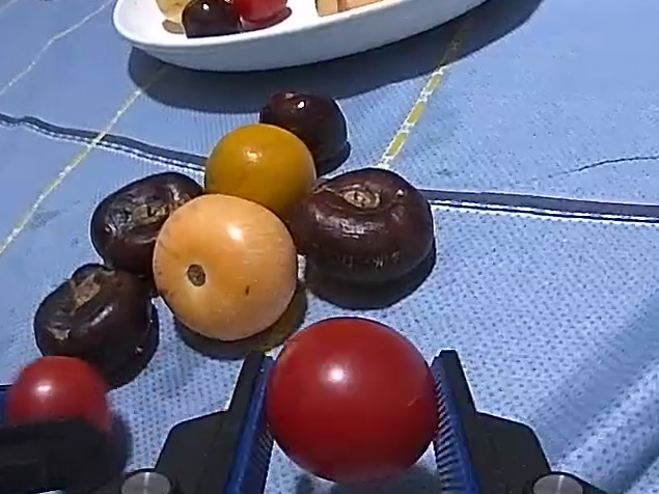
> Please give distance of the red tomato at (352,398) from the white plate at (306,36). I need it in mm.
188 millimeters
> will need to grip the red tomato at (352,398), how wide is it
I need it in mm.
29 millimeters
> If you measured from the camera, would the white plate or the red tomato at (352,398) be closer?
the red tomato
